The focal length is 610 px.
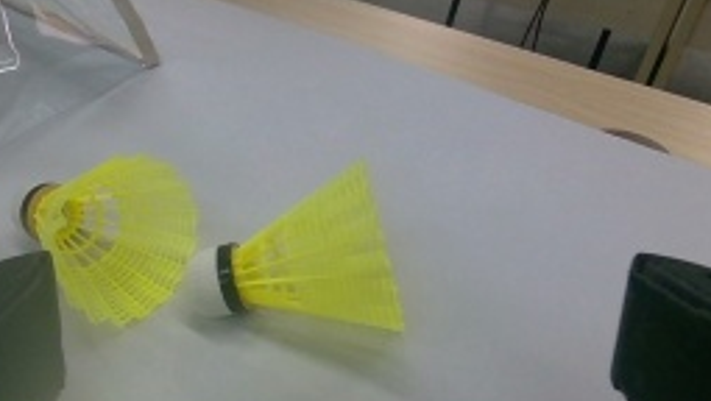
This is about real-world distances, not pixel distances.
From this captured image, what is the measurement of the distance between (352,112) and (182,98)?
10.0cm

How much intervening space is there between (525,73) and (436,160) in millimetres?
150

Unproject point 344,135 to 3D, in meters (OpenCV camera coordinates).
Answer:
(-0.007, -0.035, 0.331)

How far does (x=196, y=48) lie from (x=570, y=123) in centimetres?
23.4

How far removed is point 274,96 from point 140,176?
0.142 meters

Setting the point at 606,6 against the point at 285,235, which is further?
the point at 606,6

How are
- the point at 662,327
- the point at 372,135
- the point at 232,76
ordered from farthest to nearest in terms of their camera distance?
the point at 232,76 > the point at 372,135 > the point at 662,327

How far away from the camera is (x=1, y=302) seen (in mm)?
64

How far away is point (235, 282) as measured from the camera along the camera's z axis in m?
0.216

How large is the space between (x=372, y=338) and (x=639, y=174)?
17.1 cm

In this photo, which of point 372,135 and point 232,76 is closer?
point 372,135

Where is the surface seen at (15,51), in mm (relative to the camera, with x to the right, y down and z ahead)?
(-224, -99, 381)

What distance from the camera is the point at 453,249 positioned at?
26.9 centimetres

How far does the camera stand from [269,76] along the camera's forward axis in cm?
37.5

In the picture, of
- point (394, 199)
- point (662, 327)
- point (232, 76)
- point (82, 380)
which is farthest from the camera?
point (232, 76)

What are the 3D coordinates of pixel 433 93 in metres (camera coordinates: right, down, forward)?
(0.044, -0.062, 0.367)

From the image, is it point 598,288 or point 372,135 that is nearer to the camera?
point 598,288

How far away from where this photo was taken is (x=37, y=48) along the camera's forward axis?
385 mm

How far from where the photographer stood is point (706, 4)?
1335 mm

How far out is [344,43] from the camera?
0.408m

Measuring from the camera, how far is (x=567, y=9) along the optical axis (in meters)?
1.474

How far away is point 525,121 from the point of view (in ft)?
1.142

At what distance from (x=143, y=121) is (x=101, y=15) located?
0.230 feet
